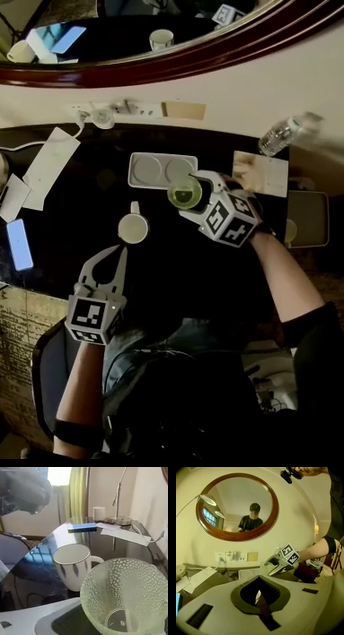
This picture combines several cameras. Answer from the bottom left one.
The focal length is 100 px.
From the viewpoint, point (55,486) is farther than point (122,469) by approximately 34 centimeters.
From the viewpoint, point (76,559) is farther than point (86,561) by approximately 4 centimeters.
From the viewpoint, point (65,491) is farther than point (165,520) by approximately 107 centimeters.
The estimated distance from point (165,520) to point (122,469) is 110 centimeters.
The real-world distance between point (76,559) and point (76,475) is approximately 140 centimeters.
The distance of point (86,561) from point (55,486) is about 149 centimeters.
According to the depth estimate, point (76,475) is 121 centimeters from the camera.
